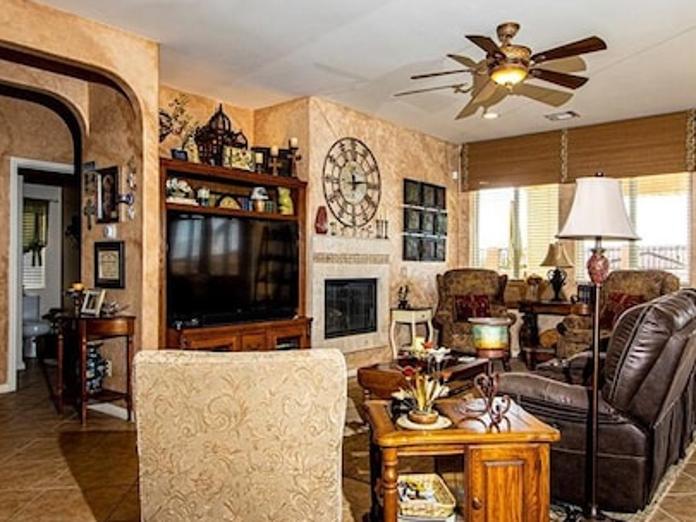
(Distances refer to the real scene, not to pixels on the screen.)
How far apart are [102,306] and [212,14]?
240 cm

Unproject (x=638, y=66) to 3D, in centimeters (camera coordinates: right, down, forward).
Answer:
(247, -166, 440)

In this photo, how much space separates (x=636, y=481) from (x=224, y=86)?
4.78 meters

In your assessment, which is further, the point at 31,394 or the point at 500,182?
the point at 500,182

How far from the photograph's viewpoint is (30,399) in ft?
17.0

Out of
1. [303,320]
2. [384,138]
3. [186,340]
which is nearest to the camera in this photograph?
[186,340]

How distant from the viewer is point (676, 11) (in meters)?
3.42

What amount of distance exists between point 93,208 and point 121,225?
484mm

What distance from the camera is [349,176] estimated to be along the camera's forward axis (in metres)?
6.04

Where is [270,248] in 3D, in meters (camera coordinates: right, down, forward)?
(-0.73, -0.13, 5.35)

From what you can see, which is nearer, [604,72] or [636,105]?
[604,72]

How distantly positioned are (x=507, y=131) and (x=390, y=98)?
2007mm

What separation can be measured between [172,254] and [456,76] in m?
2.86

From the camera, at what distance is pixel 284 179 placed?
538 cm

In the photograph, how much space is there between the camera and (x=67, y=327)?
4568mm

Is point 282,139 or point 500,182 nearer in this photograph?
point 282,139

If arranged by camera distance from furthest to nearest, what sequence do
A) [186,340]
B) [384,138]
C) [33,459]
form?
[384,138] > [186,340] > [33,459]

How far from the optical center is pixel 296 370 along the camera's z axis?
5.52 feet

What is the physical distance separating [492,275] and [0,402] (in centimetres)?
522

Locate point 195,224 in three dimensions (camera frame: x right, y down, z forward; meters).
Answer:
(-1.26, -0.31, 4.69)

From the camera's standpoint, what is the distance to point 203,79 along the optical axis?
207 inches

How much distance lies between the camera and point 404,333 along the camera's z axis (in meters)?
6.73

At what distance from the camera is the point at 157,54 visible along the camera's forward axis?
4344 mm
